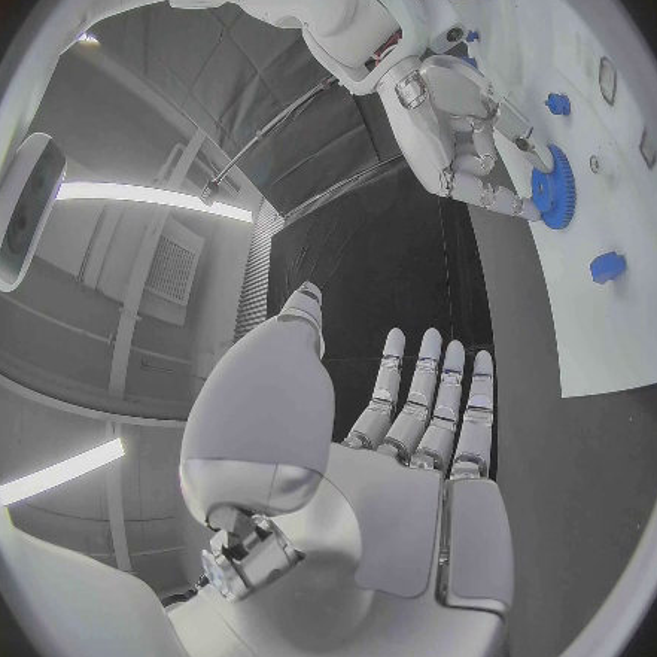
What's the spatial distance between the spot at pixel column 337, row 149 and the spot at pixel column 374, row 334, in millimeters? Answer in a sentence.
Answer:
The direct distance between the spot at pixel column 337, row 149 and the spot at pixel column 374, row 334 works out to 923 millimeters.
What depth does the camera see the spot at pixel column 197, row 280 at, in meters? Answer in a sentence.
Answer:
The spot at pixel column 197, row 280 has a depth from the camera of 1.903 meters.
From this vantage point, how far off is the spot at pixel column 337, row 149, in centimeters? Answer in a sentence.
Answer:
The range from the camera to the spot at pixel column 337, row 149 is 105.4 centimeters.
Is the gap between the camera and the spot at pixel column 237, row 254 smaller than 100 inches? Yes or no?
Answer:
yes
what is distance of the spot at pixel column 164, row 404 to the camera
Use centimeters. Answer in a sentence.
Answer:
The distance between the lens and the spot at pixel column 164, row 404 is 154.4 centimeters.
